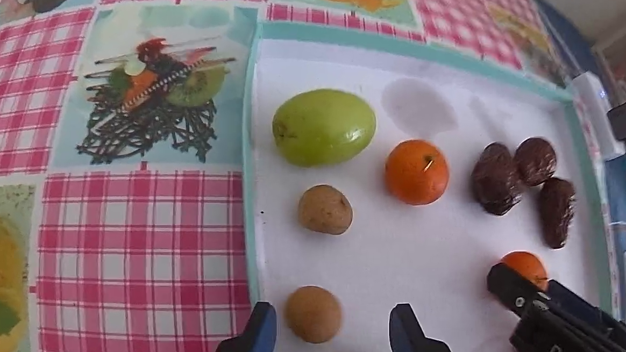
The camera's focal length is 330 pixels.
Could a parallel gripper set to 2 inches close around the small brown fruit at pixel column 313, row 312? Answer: Yep
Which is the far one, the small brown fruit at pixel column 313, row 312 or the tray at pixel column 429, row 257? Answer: tray
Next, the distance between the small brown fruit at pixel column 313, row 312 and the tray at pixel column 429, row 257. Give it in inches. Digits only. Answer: 3.2
